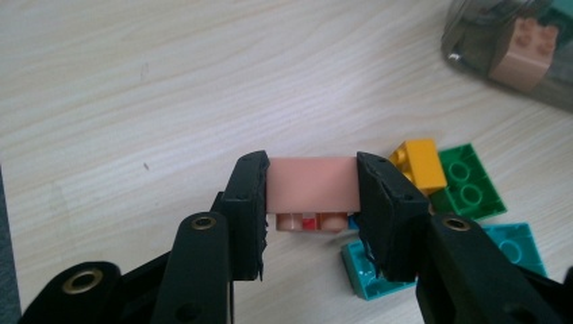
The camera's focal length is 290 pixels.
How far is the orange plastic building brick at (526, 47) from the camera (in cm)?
21.4
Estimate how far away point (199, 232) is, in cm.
6.9
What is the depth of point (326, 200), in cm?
10.7
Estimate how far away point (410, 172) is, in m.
0.179
